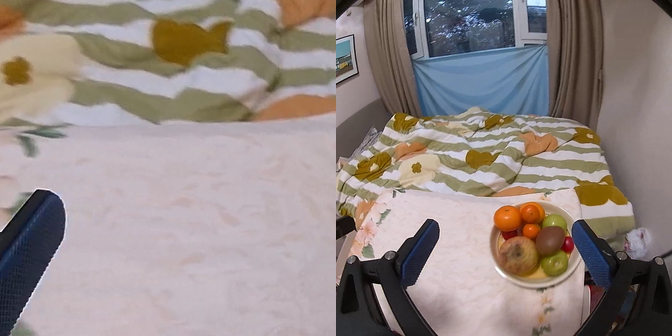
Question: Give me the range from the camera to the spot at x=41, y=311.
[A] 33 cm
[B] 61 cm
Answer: [A] 33 cm

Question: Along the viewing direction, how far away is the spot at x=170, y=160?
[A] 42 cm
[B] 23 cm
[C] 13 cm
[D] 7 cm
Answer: [A] 42 cm

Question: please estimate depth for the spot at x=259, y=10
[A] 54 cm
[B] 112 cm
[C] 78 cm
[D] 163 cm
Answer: [C] 78 cm

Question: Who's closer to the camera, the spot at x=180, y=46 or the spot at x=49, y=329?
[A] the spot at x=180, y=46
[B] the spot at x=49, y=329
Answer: [B] the spot at x=49, y=329

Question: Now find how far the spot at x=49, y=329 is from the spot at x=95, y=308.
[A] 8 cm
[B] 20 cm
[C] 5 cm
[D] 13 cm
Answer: [C] 5 cm

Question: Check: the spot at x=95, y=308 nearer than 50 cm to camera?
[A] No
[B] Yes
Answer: [B] Yes

